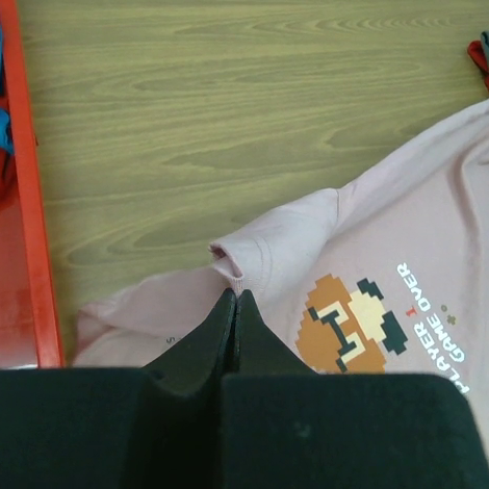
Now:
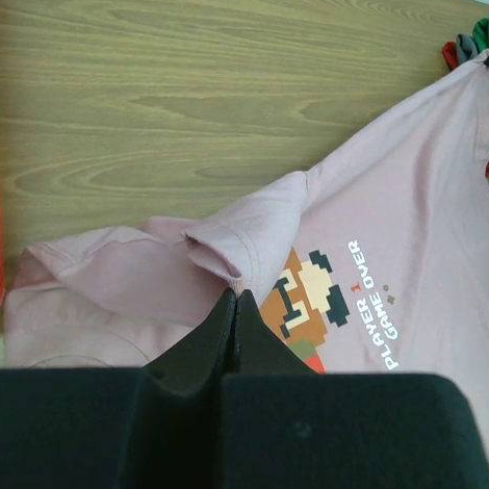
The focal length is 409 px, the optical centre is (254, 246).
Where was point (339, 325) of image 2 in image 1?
[398, 352]
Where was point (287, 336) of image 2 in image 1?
[344, 369]
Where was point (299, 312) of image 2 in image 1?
[354, 344]
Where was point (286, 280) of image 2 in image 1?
[337, 313]
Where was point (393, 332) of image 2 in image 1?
[459, 354]
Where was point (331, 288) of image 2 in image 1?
[384, 316]
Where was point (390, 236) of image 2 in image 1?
[440, 252]
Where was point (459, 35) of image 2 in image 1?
[483, 33]
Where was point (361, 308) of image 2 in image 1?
[420, 332]
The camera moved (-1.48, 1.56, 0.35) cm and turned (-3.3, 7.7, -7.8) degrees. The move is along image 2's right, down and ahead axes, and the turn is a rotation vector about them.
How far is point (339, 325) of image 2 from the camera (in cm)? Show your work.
In image 1: (398, 352)
Lens distortion: small
Corrected for the turn = (398, 352) rotated by (3.3, -7.7, 7.8) degrees = (324, 338)
Shift in x = 324 − 339 = -15 px
Pixels from centre = 324 − 254 = 70 px
Depth = (focal length × move right − pixels from centre × move ahead) / shift = (409 × (-1.48) − 70 × 0.35) / (-15) = (-605.32 − 24.5) / (-15) = -629.82 / (-15) = 42.0 cm
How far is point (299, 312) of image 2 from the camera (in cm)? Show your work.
In image 1: (354, 344)
Lens distortion: small
Corrected for the turn = (354, 344) rotated by (3.3, -7.7, 7.8) degrees = (284, 326)
Shift in x = 284 − 299 = -15 px
Pixels from centre = 284 − 254 = 30 px
Depth = (focal length × move right − pixels from centre × move ahead) / shift = (409 × (-1.48) − 30 × 0.35) / (-15) = (-605.32 − 10.5) / (-15) = -615.82 / (-15) = 41.1 cm
